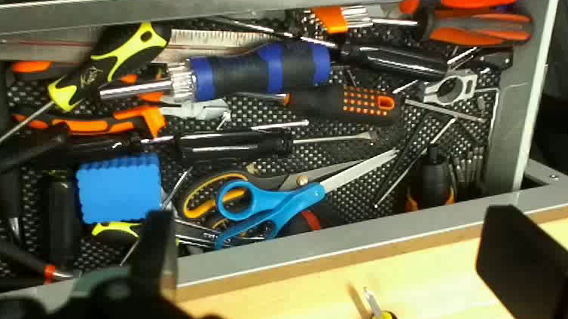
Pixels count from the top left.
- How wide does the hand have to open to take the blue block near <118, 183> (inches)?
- About 2.6 in, judging by the image.
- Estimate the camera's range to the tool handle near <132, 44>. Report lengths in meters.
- It's roughly 0.398 m from the lens.
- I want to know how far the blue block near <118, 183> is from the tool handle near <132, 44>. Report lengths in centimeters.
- Looks like 11.7 cm.
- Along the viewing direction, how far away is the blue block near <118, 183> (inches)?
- It's 18.0 in away.
